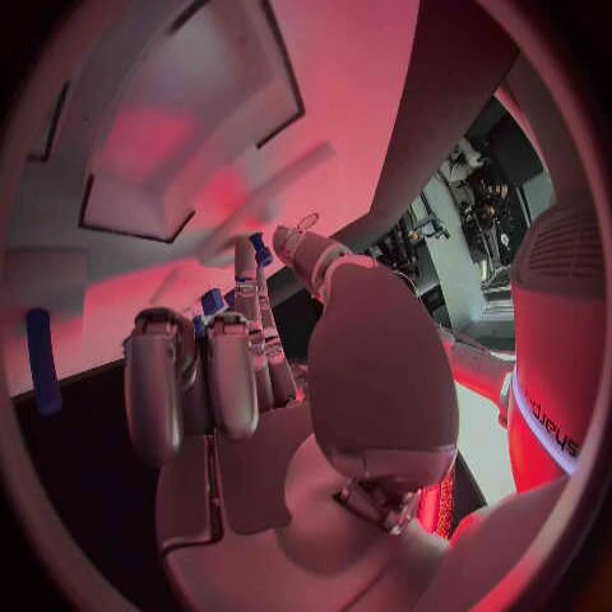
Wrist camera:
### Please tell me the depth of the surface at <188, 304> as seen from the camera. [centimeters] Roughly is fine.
~17 cm.

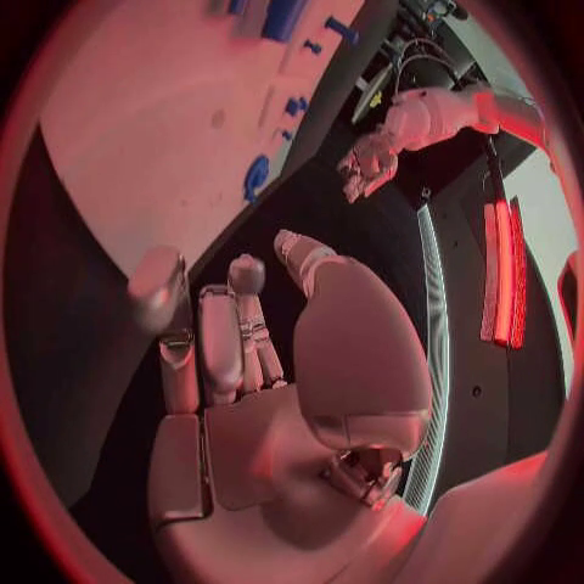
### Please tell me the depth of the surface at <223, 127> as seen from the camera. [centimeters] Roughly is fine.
~13 cm.

